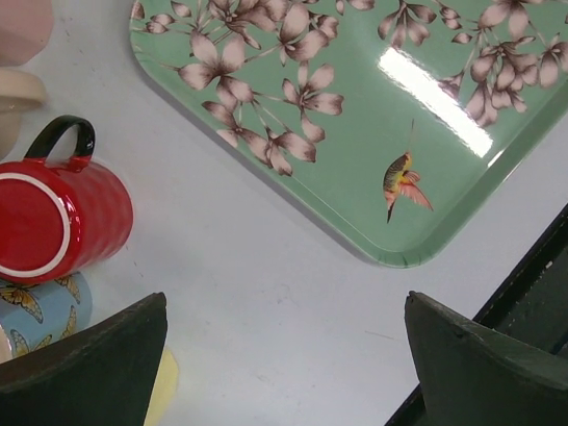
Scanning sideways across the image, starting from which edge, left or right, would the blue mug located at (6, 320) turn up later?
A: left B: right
B: right
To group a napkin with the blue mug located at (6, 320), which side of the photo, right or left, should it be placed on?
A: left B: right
A: left
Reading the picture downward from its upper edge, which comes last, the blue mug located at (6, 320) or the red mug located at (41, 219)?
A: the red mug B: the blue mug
B: the blue mug
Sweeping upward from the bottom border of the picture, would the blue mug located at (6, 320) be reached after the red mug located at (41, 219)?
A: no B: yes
A: no
